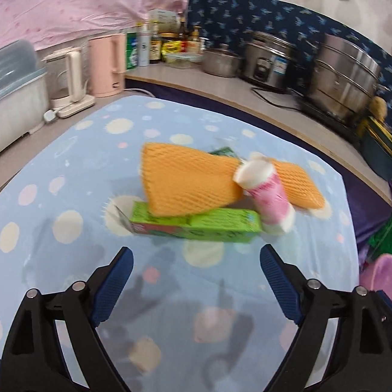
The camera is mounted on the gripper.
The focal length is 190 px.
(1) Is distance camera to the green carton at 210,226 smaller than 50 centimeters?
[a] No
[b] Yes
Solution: b
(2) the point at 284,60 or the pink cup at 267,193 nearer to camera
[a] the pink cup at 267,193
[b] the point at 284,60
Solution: a
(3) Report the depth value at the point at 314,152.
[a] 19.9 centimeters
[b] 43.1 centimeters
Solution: b
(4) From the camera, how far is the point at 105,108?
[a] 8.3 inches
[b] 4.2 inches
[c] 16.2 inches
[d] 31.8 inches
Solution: c
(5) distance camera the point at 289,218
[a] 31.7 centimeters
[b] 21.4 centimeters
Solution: b
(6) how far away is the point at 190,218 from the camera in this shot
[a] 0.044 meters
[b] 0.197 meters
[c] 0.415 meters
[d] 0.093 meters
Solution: b
